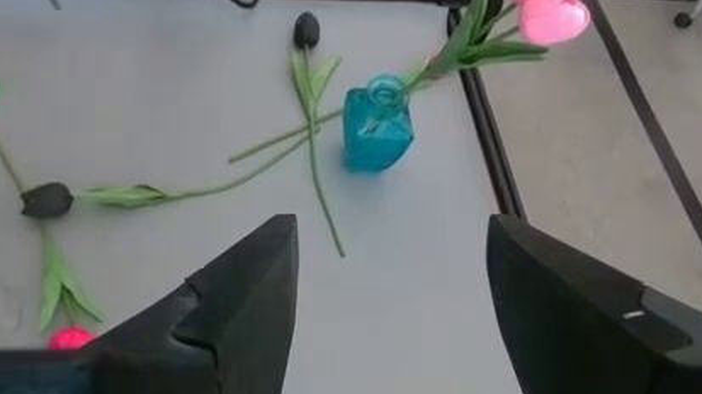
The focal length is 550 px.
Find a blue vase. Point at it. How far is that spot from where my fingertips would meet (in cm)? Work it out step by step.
Where the fingertips would meet: pixel (395, 237), depth ≈ 10.9 cm
Blue vase: pixel (374, 126), depth ≈ 56.3 cm
Forward = object depth - fingertip depth = 56.3 - 10.9 = 45.4 cm
Right of the fingertips ≈ 2.3 cm
Down from the fingertips ≈ -3.6 cm
Total distance = √(forward² + right² + down²) = √(45.4² + 2.3² + (-3.6)²) = 45.6 cm
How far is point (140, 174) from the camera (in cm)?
59.1
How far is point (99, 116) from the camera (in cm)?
61.9
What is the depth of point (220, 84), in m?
0.672
